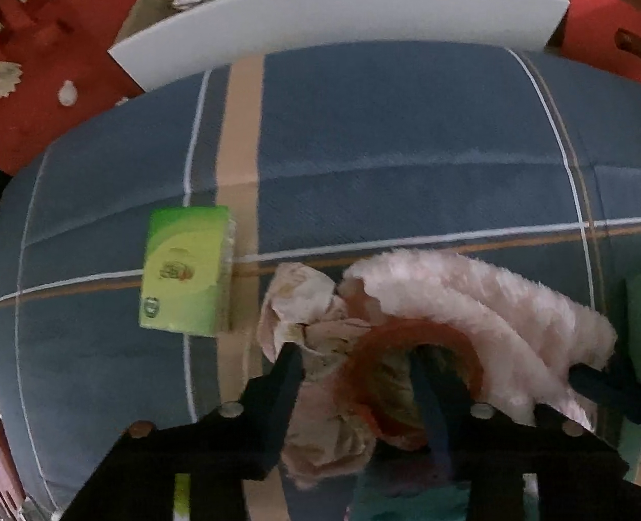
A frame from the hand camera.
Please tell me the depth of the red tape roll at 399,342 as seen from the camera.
11.6 cm
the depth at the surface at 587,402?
11.3 cm
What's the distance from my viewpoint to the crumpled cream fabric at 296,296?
13.1 cm
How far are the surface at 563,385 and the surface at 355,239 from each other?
12.9 cm
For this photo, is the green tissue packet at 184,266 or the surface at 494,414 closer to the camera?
the surface at 494,414
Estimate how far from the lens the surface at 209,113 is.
18.7 cm
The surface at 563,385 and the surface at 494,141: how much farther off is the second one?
4.9 cm
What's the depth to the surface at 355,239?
15.7 cm
